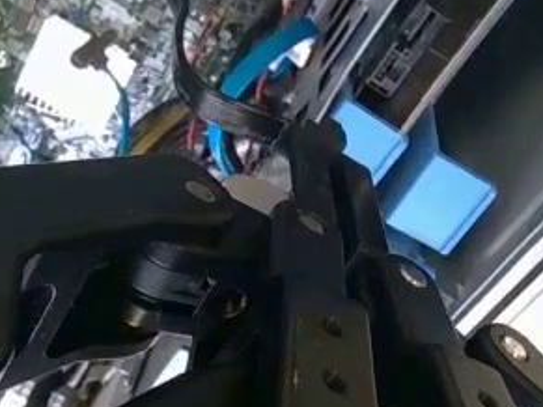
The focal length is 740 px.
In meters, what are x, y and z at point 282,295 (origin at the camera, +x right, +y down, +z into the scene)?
(0.001, 0.012, 0.095)

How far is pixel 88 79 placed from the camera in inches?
13.66

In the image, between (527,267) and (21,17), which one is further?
(21,17)

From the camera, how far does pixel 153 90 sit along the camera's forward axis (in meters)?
0.348

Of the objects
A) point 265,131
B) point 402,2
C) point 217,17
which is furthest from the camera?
point 217,17

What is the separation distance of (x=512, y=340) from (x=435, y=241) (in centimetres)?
10.1

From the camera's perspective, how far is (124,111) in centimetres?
35.2

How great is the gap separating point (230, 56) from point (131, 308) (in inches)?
9.21

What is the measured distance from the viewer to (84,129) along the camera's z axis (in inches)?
14.31

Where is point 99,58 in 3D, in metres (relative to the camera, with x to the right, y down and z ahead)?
(-0.079, -0.066, 0.342)

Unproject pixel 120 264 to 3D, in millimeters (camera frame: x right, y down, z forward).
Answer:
(-21, 9, 106)

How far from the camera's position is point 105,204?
9.8 cm

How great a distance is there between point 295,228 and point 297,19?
0.150m

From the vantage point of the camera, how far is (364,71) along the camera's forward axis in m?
0.201

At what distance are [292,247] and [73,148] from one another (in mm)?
284

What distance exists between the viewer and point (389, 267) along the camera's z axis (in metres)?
0.123

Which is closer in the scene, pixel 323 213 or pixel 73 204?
pixel 73 204

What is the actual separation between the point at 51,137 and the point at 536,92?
0.763 ft

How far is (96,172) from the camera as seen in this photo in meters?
0.103

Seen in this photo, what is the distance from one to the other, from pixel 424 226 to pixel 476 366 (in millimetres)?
118

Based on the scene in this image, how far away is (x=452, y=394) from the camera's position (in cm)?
9.1

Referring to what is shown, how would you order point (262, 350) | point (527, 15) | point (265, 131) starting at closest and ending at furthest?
point (262, 350)
point (265, 131)
point (527, 15)

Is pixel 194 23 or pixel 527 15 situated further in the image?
pixel 194 23
